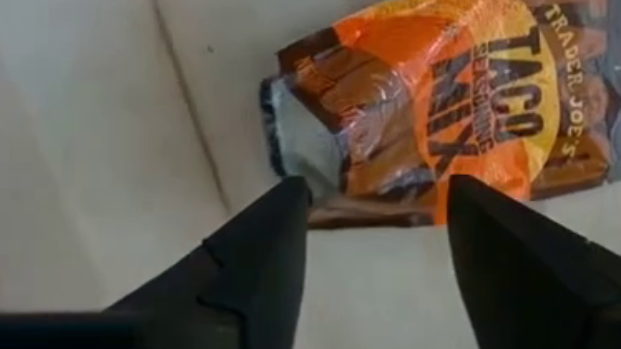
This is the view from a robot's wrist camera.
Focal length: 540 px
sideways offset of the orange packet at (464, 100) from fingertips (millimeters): right 24
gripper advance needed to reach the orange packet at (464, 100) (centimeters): 4.6
